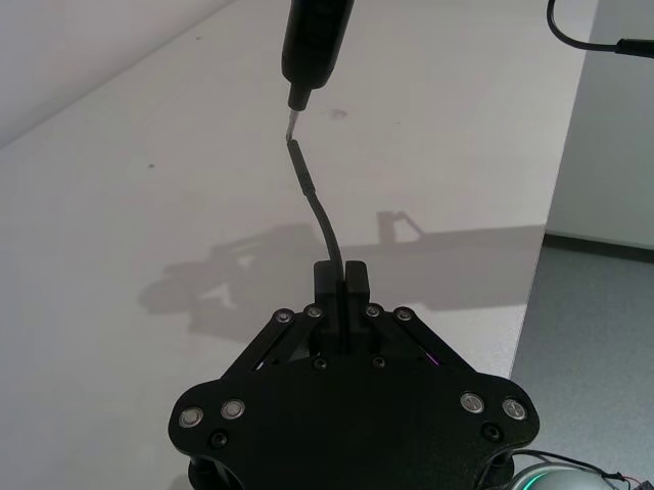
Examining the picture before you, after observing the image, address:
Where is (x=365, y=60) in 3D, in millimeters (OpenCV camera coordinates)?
(47, -221, 476)

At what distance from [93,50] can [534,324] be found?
1361 mm

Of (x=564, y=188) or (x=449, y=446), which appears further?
(x=564, y=188)

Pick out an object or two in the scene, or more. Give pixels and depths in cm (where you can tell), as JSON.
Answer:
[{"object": "cord", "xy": [318, 208]}, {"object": "plug", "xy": [295, 155], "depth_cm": 37.0}]

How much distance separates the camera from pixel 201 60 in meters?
0.511

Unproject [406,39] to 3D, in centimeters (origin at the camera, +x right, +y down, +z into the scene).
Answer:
(10.0, -26.0, 50.0)

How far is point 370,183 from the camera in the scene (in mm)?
341

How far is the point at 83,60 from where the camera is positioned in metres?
0.490

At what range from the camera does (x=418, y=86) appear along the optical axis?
42.9cm

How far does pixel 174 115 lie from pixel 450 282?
1.100ft

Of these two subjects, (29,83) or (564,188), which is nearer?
(29,83)

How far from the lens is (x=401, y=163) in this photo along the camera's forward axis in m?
0.353

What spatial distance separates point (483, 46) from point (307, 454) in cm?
51.1

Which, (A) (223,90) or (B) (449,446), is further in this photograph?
(A) (223,90)

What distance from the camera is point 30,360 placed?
260mm

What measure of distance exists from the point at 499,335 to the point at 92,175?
0.371 meters

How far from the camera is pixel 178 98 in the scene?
45.3 cm

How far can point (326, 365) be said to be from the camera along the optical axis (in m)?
0.123
